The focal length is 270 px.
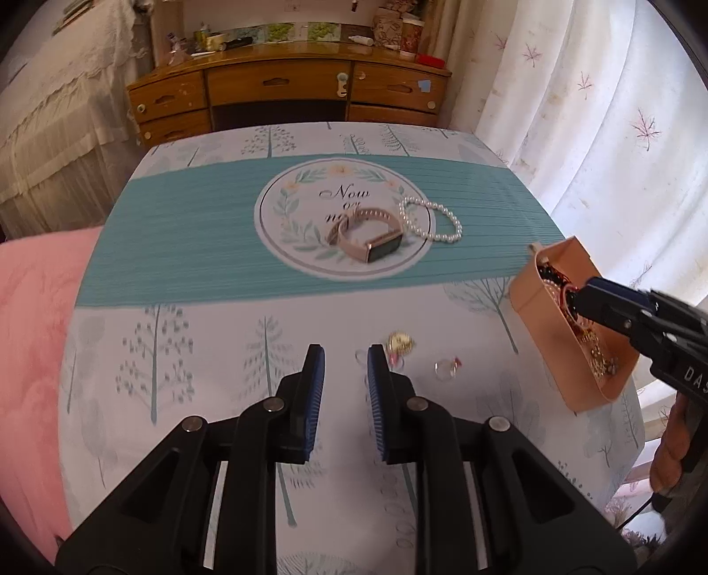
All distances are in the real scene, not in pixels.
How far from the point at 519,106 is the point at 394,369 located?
702mm

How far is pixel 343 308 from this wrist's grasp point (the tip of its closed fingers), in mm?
94

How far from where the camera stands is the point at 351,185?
12.63 inches

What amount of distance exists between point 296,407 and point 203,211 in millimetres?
277

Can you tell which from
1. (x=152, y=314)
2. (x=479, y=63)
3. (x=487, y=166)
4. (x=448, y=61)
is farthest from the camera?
(x=448, y=61)

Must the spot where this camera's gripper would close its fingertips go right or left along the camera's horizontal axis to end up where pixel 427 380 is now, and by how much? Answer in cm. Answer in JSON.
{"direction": "right", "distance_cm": 6.3}

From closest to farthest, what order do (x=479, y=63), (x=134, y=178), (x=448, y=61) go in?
(x=134, y=178) < (x=479, y=63) < (x=448, y=61)

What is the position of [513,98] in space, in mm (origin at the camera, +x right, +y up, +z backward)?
(425, 454, -480)

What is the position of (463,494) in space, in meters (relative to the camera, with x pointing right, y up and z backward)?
(0.025, -0.047, -0.041)

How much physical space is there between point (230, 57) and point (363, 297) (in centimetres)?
98.5

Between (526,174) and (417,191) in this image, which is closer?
(417,191)

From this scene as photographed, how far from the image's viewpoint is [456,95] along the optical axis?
714 millimetres

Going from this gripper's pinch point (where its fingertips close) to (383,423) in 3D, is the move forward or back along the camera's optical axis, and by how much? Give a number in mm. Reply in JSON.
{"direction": "back", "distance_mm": 60}

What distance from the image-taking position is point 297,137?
15.33 inches

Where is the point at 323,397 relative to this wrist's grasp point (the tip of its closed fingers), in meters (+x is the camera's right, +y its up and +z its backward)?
(-0.016, -0.051, -0.050)

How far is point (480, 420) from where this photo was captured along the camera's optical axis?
17.5cm

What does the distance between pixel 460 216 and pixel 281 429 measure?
1.021 ft

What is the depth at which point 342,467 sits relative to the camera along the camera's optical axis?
0.152 metres

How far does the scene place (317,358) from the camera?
4.36 inches

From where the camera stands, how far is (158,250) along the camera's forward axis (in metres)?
0.241

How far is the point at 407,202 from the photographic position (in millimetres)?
309

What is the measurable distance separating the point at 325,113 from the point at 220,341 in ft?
2.943

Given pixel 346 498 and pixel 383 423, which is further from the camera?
pixel 346 498

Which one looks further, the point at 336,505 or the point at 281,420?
the point at 336,505

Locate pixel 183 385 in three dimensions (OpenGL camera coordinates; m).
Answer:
(-0.126, -0.083, -0.171)

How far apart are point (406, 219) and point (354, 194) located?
6.9cm

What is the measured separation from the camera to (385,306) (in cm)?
22.8
